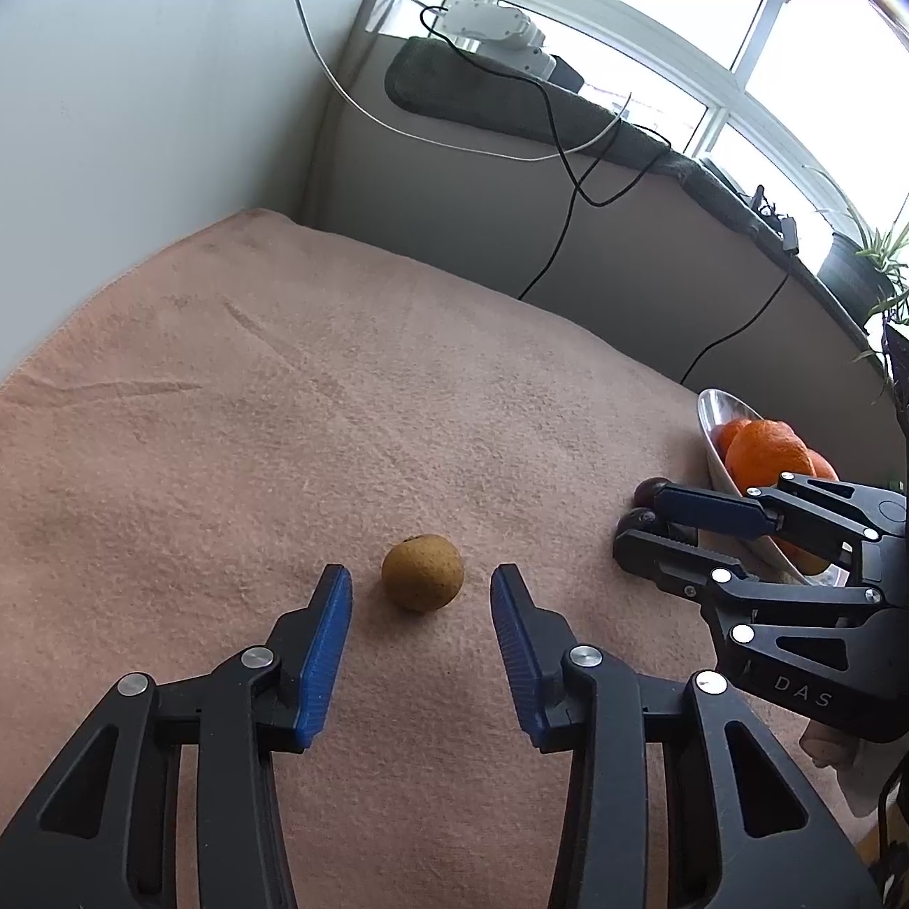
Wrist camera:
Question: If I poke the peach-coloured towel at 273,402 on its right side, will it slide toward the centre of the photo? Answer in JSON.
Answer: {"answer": "no"}

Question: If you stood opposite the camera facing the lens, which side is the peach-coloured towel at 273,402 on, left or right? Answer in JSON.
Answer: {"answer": "right"}

